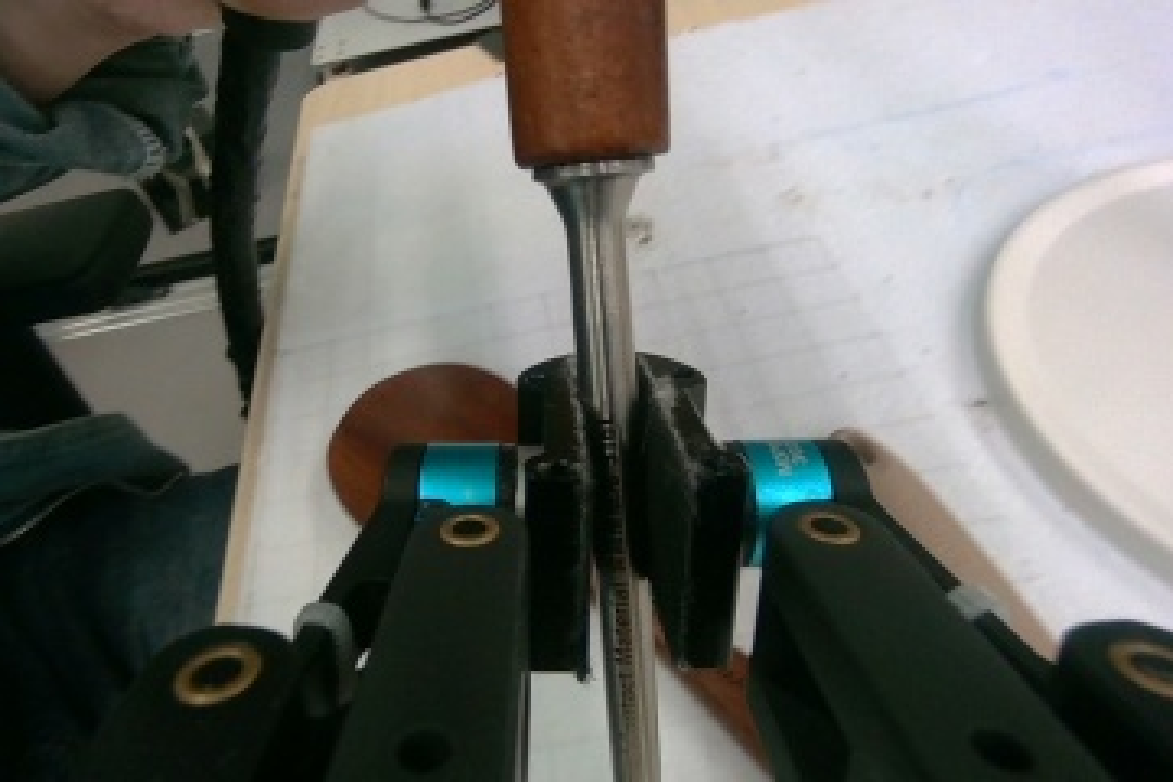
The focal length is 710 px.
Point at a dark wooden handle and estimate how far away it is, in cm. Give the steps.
Location: (584, 43)
Endpoints: (509, 85), (665, 77)
Size in the image = √((665 - 509)² + (85 - 77)²) = 156 px
Physical size ≈ 2.0 cm
Depth = focal length · physical size / size in the image = 710 · 2.0 / 156 = 9.1 cm
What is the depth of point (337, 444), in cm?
25.5
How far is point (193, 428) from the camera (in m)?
1.198
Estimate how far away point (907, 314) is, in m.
0.266
